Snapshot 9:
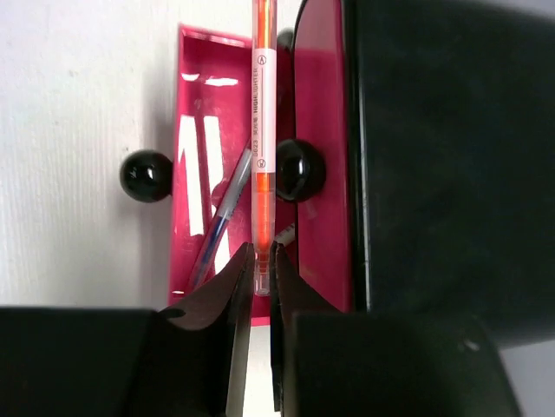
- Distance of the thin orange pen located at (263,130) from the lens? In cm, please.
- 14cm
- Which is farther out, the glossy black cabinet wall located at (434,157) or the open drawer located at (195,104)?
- the open drawer
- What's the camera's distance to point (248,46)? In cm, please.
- 20cm
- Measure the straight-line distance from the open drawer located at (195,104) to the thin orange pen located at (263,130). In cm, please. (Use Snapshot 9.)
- 9cm
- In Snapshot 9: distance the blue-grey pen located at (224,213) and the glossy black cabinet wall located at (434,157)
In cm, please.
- 13cm
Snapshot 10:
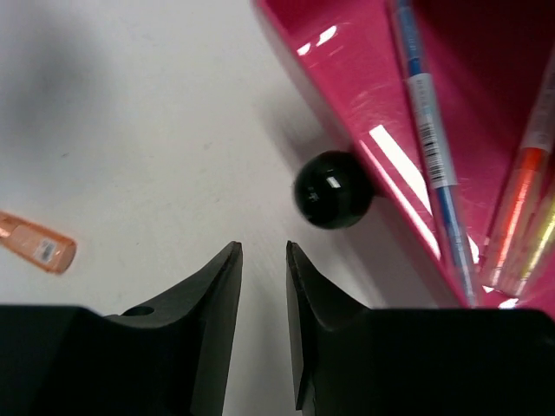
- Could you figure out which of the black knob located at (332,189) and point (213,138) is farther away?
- point (213,138)
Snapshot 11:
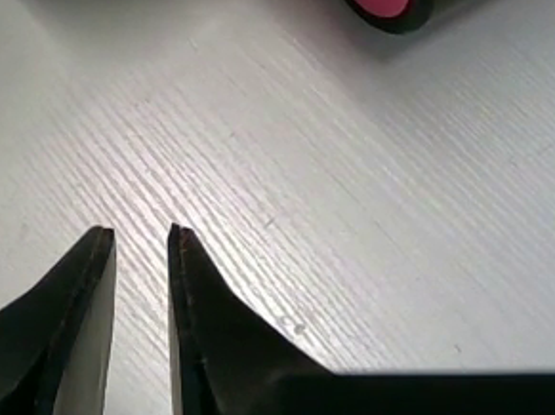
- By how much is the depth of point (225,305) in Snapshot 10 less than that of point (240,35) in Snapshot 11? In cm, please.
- 21cm
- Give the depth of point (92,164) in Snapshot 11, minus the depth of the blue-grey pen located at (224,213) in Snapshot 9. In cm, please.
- 7cm
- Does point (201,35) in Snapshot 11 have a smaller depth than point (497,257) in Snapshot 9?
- no
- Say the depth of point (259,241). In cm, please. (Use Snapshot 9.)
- 15cm
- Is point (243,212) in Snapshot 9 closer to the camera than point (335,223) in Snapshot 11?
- yes
